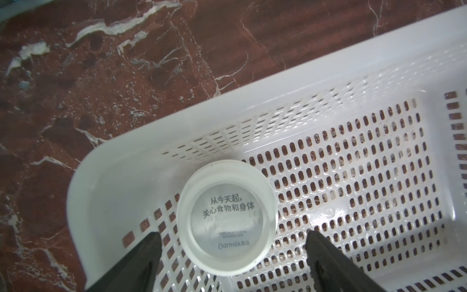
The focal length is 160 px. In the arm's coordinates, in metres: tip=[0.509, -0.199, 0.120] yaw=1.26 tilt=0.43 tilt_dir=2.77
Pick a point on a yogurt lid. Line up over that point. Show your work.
Yogurt lid: at (226, 219)
Where the gripper would land: (233, 234)
Offset right in the image ≈ -0.004 m
Offset up in the image ≈ 0.008 m
Image right, in the arm's axes = (cos(yaw), sin(yaw)) = (cos(1.26), sin(1.26)) = (0.306, 0.952)
Image up, in the arm's axes = (-sin(yaw), cos(yaw)) = (-0.952, 0.306)
Move = offset right × image right + offset up × image up = -0.004 × (0.306, 0.952) + 0.008 × (-0.952, 0.306) = (-0.009, -0.001) m
Goal = tip + move = (0.509, -0.199) + (-0.009, -0.001) = (0.500, -0.200) m
Length of the move = √((-0.009)² + (-0.001)²) = 0.009 m
Lined up before the move (within 0.02 m)? 0.009 < 0.02, so yes
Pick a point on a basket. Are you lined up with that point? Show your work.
Basket: at (156, 141)
Where the gripper would land: (233, 234)
Offset right in the image ≈ -0.041 m
Offset up in the image ≈ 0.052 m
Image right, in the arm's axes = (cos(yaw), sin(yaw)) = (cos(1.26), sin(1.26)) = (0.306, 0.952)
Image up, in the arm's axes = (-sin(yaw), cos(yaw)) = (-0.952, 0.306)
Move = offset right × image right + offset up × image up = -0.041 × (0.306, 0.952) + 0.052 × (-0.952, 0.306) = (-0.062, -0.023) m
Goal = tip + move = (0.509, -0.199) + (-0.062, -0.023) = (0.447, -0.222) m
Length of the move = √((-0.062)² + (-0.023)²) = 0.066 m
Lined up (within 0.02 m)? 0.066 ≥ 0.02, so no
